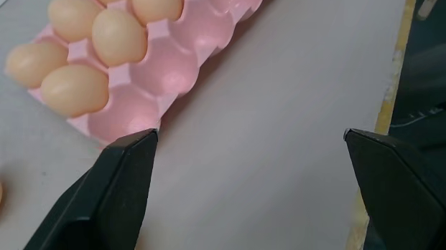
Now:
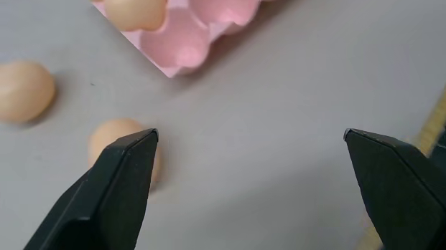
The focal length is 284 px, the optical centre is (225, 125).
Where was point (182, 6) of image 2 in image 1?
[124, 83]
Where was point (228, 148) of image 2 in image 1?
[199, 217]
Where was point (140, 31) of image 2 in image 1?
[86, 116]
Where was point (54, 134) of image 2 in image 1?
[12, 239]
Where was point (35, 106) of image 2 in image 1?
out of view
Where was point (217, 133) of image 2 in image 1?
[185, 203]
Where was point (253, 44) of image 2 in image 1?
[202, 102]
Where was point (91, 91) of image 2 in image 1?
[45, 182]
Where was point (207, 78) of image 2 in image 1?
[164, 146]
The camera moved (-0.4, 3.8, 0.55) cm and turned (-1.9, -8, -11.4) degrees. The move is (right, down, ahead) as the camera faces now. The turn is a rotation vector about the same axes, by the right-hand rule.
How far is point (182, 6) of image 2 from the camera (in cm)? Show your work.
Match in image 1: (124, 83)
Lens distortion: small
With the camera's turn undone = (124, 83) rotated by (1.9, 8, 11.4) degrees = (177, 60)
Parallax in y = 60 - 6 = 54 px
Pixels from centre = 60 - 125 = -65 px
Depth = (focal length · move down - pixels from centre · move ahead) / parallax = (284 · 3.8 - (-65) · 0.55) / 54 = (1079.2 - (-35.75)) / 54 = 1114.95 / 54 = 20.6 cm
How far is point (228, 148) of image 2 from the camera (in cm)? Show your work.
Match in image 1: (199, 217)
Lens distortion: small
With the camera's turn undone = (199, 217) rotated by (1.9, 8, 11.4) degrees = (222, 203)
Parallax in y = 203 - 148 = 55 px
Pixels from centre = 203 - 125 = 78 px
Depth = (focal length · move down - pixels from centre · move ahead) / parallax = (284 · 3.8 - 78 · 0.55) / 55 = (1079.2 - 42.9) / 55 = 1036.3 / 55 = 18.8 cm
